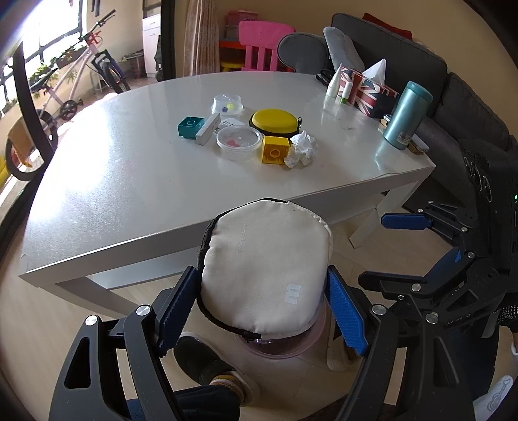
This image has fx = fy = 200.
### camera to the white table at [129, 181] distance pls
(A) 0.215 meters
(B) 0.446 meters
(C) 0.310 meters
(A)

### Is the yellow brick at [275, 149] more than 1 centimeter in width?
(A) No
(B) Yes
(B)

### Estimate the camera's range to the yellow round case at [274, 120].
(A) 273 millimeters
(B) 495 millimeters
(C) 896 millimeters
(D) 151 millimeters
(A)

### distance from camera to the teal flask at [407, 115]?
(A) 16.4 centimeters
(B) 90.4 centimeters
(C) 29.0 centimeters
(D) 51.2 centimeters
(C)

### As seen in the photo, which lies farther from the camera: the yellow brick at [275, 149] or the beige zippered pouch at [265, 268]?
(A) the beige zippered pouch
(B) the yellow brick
(B)

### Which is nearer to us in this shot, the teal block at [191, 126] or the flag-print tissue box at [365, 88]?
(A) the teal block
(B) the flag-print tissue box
(A)

